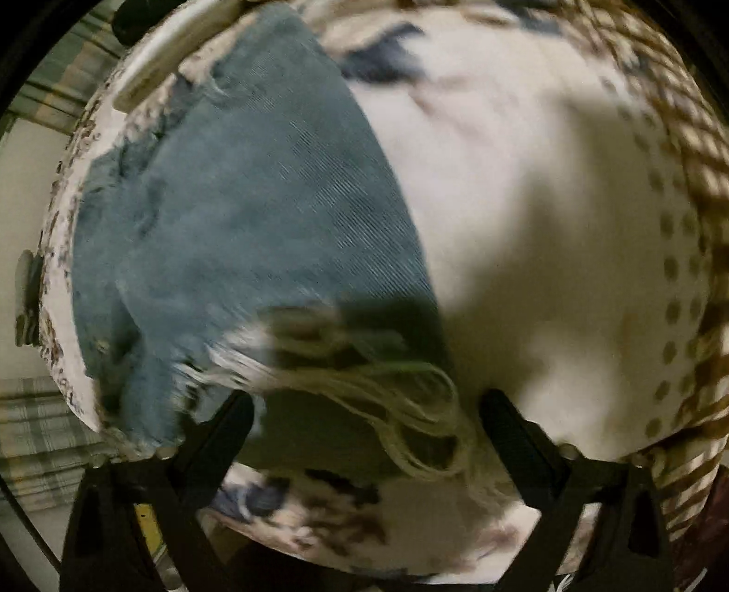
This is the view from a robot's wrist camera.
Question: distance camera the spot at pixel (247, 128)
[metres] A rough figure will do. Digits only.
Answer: 0.13

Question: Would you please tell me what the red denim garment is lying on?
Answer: The denim is blue, not red; it's lying on a patterned cloth.

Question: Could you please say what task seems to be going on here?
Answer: The gripper seems to be handling a piece of frayed denim clothing, perhaps to fold or move it.

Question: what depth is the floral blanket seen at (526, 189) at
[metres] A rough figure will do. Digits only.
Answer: 0.09

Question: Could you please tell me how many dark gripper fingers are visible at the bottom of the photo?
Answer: Two gripper fingers.

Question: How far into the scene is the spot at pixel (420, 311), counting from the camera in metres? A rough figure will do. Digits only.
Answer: 0.11

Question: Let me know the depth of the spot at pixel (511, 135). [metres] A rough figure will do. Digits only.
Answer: 0.09

